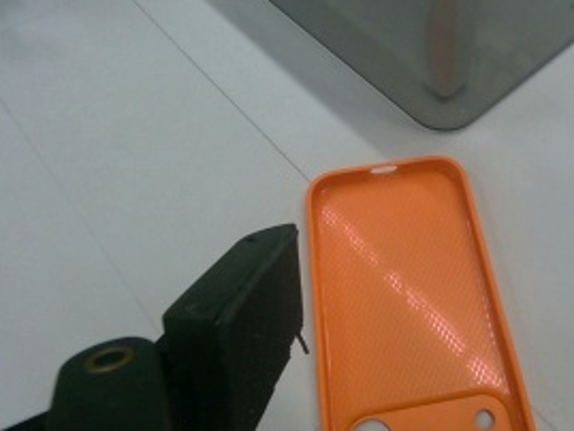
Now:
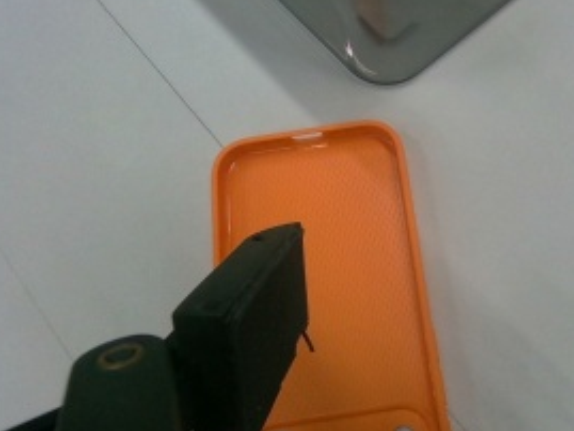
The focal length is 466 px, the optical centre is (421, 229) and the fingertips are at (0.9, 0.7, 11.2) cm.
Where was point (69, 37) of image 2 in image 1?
[176, 98]
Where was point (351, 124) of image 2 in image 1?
[421, 159]
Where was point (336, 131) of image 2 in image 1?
[408, 165]
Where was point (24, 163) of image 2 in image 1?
[137, 196]
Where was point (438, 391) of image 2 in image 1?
[515, 375]
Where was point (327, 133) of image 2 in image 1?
[401, 167]
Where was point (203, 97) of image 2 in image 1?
[292, 142]
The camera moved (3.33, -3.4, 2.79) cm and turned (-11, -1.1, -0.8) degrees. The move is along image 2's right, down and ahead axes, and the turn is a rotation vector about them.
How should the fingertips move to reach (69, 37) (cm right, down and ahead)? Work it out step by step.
Same point in image 1: (176, 98)
Lens distortion: small
Corrected for the turn = (176, 98) rotated by (11, 1.1, 0.8) degrees = (171, -7)
Disparity in x = 171 - 69 = 102 px
Pixels from centre = 171 - 421 = -250 px
Depth = (focal length * move right - pixels from centre * move ahead) / disparity = (466 * 3.33 - (-250) * 2.79) / 102 = (1551.78 - (-697.5)) / 102 = 2249.28 / 102 = 22.1 cm
Right of the camera ≈ -16.9 cm
Down from the camera ≈ -9.2 cm
From the fingertips = (right, down, depth) - fingertips = (-16.9, -9.2, 22.1) - (0.9, 0.7, 11.2) = (-17.8, -9.9, 10.9) cm
Between the fingers? no
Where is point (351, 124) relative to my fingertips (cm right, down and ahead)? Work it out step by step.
Same point in image 1: (421, 159)
Lens distortion: small
Corrected for the turn = (421, 159) rotated by (11, 1.1, 0.8) degrees = (432, 64)
Disparity in x = 432 - 351 = 81 px
Pixels from centre = 432 - 421 = 11 px
Depth = (focal length * move right - pixels from centre * move ahead) / disparity = (466 * 3.33 - 11 * 2.79) / 81 = (1551.78 - 30.69) / 81 = 1521.09 / 81 = 18.8 cm
Right of the camera = (x - centre x) * depth / focal length = (351 - 421) * 18.8 / 466 = -2.8 cm
Down from the camera = (y - centre y) * depth / focal length = (124 - 229) * 18.8 / 466 = -4.2 cm
From the fingertips = (right, down, depth) - fingertips = (-2.8, -4.2, 18.8) - (0.9, 0.7, 11.2) = (-3.7, -4.9, 7.6) cm
Between the fingers? no
